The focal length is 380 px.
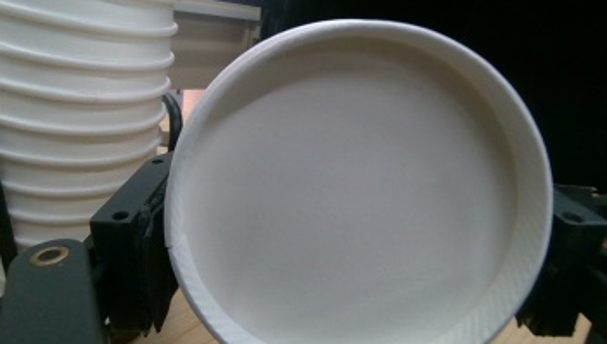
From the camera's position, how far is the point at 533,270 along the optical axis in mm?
77

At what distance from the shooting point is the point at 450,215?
0.084 m

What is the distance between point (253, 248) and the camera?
8.3 centimetres

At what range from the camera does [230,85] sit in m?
0.073

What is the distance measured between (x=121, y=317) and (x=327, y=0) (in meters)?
1.484

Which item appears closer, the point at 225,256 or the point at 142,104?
the point at 225,256

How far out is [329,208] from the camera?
8.3cm

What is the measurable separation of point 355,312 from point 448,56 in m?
0.057

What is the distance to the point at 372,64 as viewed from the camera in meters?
0.076

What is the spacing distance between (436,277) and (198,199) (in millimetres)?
55

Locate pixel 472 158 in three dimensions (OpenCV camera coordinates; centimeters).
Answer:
(3.6, -0.3, 8.1)

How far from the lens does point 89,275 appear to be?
0.062 meters

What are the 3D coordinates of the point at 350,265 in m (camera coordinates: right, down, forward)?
(0.010, 0.021, 0.085)

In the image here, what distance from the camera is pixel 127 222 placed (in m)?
0.069

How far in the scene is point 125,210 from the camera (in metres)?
0.073

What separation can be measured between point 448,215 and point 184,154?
0.058 m

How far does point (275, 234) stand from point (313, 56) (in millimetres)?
39

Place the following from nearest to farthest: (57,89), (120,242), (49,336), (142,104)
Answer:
(49,336) < (120,242) < (57,89) < (142,104)

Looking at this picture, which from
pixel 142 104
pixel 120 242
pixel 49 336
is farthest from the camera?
pixel 142 104

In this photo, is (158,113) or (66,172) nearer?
(66,172)

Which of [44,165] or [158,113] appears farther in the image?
[158,113]

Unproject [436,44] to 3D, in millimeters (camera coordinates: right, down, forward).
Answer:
(25, -24, 72)
